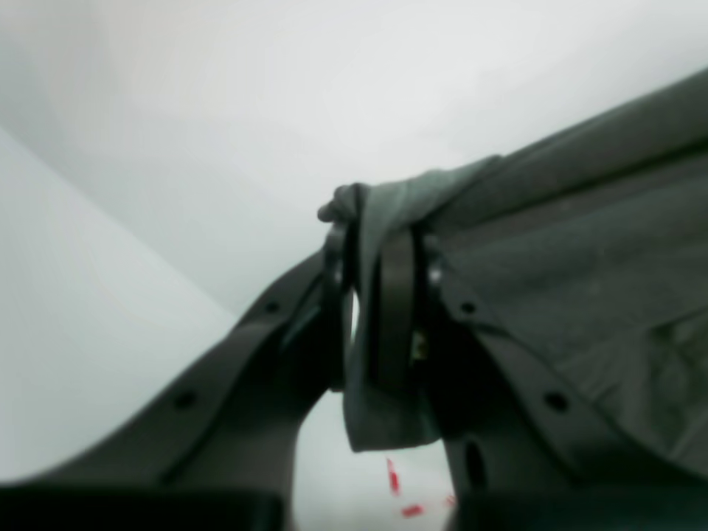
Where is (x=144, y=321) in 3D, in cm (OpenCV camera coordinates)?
(-28.2, 7.7, 55.8)

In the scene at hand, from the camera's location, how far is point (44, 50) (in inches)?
20.29

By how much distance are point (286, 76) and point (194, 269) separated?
1.214ft

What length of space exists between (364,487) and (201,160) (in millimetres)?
490

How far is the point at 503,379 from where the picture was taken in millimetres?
68

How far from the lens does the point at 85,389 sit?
1.509 feet

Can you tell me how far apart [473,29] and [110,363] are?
23.77 inches

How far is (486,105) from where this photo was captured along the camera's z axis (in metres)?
0.545

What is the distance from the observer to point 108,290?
21.28 inches

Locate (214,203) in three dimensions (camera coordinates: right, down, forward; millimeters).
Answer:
(-218, -96, 643)

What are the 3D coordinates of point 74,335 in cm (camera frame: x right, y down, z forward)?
(-32.4, 8.1, 48.2)

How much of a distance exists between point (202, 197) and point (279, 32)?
26.7 centimetres

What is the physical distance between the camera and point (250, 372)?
0.073 metres

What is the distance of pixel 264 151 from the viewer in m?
0.591

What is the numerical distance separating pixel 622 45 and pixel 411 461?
0.577 meters

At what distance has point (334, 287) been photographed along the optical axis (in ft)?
0.319

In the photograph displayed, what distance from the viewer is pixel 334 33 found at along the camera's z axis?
1.645ft

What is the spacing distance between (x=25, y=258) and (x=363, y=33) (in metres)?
0.489

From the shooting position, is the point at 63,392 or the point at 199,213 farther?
the point at 199,213
